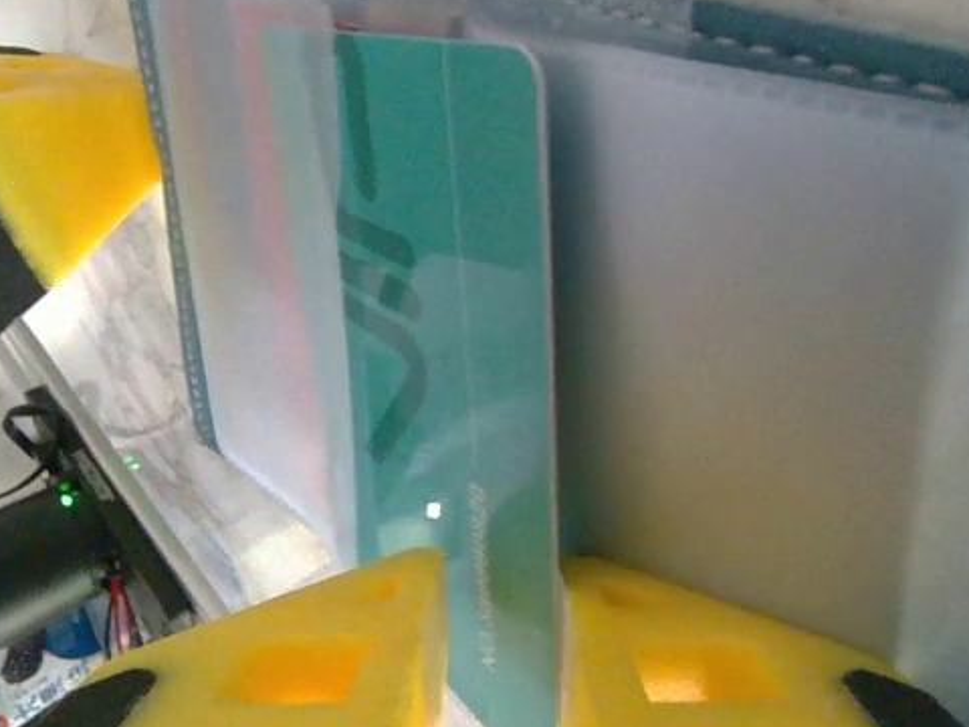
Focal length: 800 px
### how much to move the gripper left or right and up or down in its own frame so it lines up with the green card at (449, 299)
Left by 6 mm, then up by 33 mm.

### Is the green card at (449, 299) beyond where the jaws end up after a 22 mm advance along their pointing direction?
Nope.

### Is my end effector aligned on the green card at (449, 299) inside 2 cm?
Nope.

